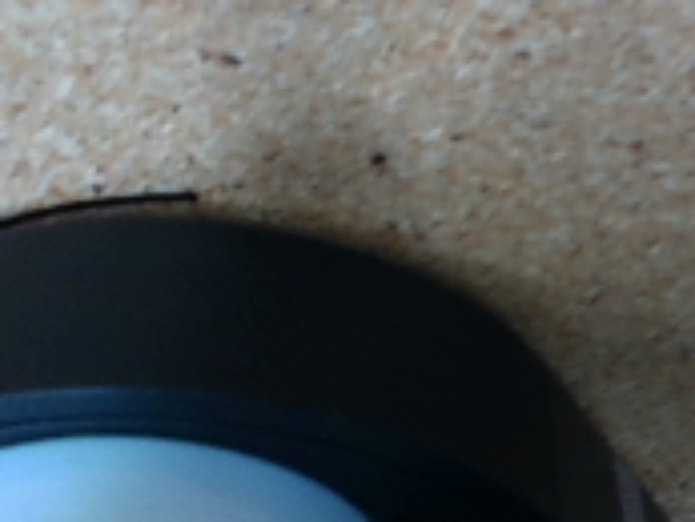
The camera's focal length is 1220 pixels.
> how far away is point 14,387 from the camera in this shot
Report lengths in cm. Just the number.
13.7
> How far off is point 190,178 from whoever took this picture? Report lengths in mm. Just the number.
152
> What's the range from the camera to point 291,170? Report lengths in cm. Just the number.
15.1
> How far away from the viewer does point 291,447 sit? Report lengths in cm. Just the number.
14.1
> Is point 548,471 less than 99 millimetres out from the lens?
nope
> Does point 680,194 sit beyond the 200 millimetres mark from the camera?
nope
